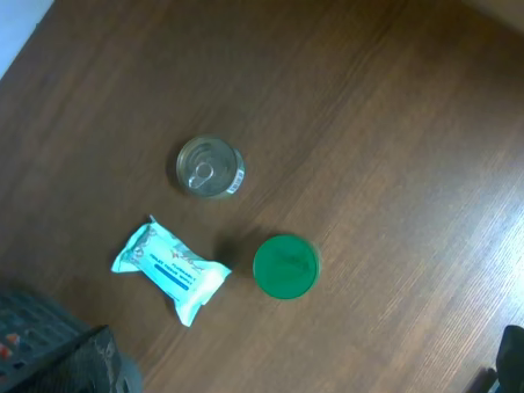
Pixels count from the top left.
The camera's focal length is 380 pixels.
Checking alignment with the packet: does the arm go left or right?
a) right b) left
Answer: b
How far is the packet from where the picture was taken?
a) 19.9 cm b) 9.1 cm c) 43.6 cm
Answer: c
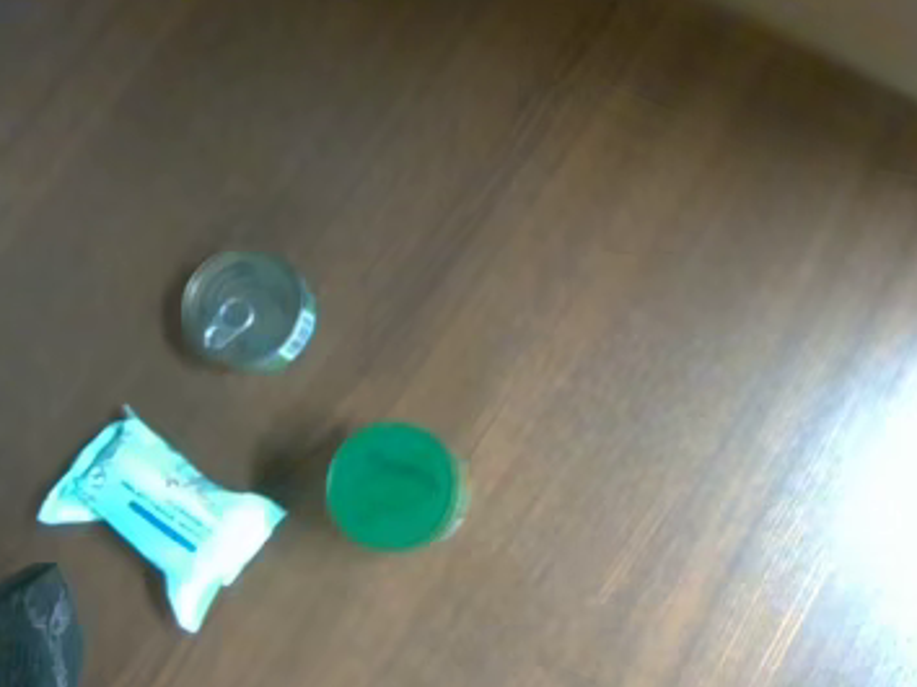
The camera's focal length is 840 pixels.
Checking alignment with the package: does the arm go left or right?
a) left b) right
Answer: a
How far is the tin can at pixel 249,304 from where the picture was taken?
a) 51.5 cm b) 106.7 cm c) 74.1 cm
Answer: a
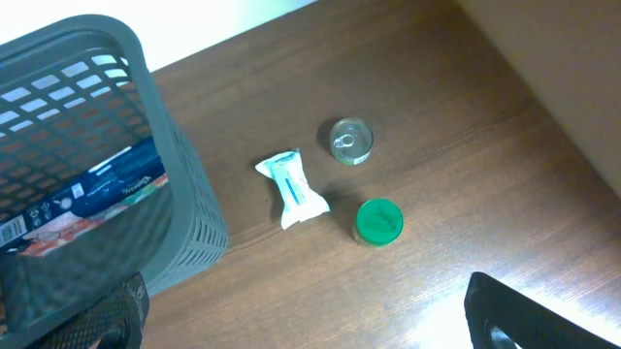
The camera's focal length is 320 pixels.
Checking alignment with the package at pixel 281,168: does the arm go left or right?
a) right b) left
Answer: b
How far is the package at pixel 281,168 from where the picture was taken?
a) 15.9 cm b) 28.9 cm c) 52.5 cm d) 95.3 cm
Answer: c
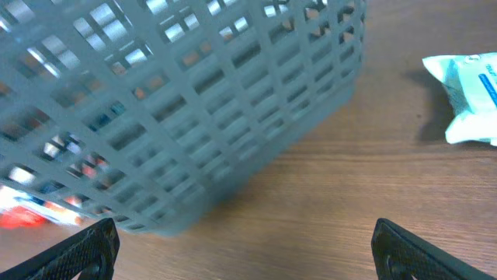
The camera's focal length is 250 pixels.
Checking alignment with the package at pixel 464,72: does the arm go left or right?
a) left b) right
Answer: b
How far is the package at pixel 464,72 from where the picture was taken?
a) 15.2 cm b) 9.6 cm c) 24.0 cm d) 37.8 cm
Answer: c
